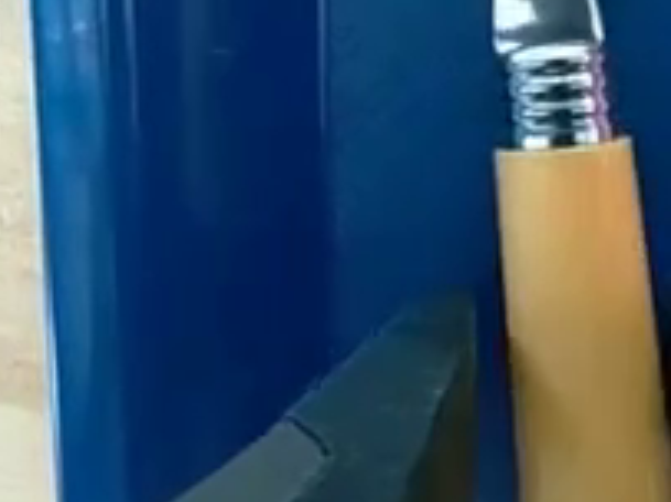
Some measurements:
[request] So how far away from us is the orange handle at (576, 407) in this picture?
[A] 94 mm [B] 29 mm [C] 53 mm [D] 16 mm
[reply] [A] 94 mm
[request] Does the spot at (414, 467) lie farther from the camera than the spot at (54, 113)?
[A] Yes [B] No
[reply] [B] No
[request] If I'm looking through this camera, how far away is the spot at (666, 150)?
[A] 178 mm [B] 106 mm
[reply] [B] 106 mm
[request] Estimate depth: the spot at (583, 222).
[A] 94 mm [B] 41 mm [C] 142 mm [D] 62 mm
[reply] [A] 94 mm
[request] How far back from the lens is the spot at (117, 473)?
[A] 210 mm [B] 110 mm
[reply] [B] 110 mm
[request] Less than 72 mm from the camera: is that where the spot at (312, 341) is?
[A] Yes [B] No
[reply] [B] No
